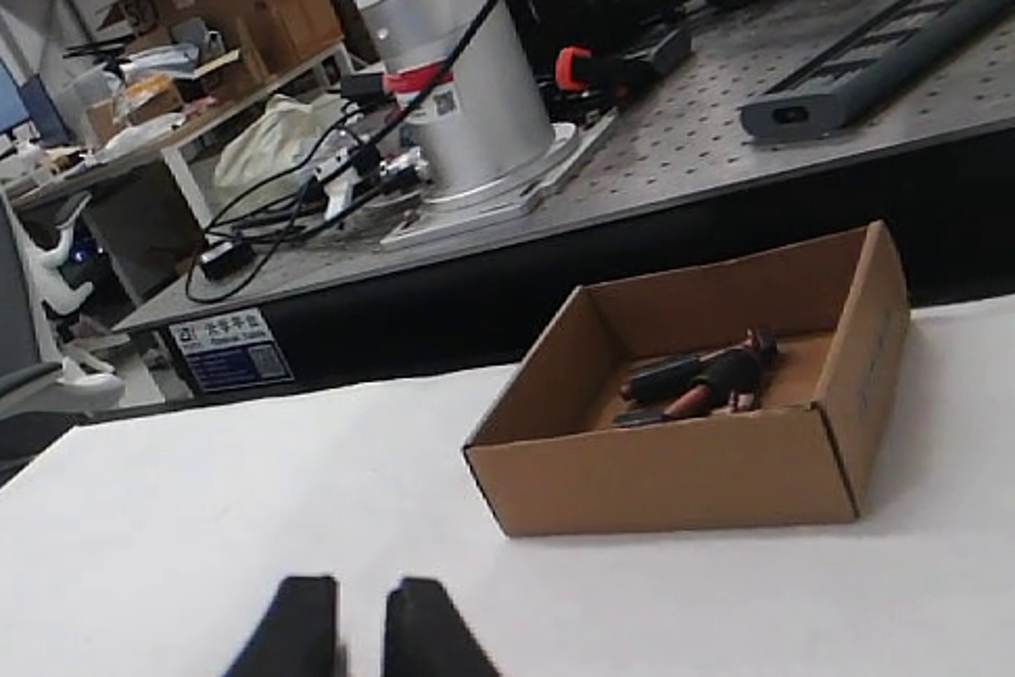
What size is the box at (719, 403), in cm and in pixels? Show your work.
Real size: about 18.5 cm
Endpoints: (467, 460), (901, 363)
Size in pixels = sqrt((901 - 467)^2 + (460 - 363)^2) = 445 px
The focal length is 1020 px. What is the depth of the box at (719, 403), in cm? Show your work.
Distance = focal length * real size / size in pixels = 1020 * 18.5 / 445 = 42.4 cm
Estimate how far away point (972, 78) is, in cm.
53.5
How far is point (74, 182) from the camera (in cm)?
258.3
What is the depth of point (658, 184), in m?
0.598
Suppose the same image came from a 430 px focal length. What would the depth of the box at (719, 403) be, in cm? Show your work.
Distance = focal length * real size / size in pixels = 430 * 18.5 / 445 = 17.9 cm
